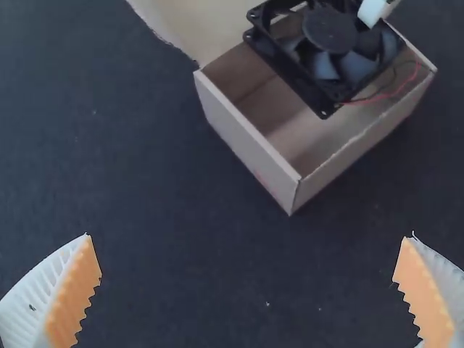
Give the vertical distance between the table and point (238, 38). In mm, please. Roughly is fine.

It's 94 millimeters up.

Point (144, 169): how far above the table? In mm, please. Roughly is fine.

Its height is 0 millimeters.

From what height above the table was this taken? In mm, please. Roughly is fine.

The camera is at 354 millimeters.

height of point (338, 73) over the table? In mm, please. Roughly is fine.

It's 131 millimeters up.

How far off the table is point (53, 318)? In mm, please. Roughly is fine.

Its height is 261 millimeters.

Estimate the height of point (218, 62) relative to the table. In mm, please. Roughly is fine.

It's 86 millimeters up.

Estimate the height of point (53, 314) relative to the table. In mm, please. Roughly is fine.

Its height is 260 millimeters.

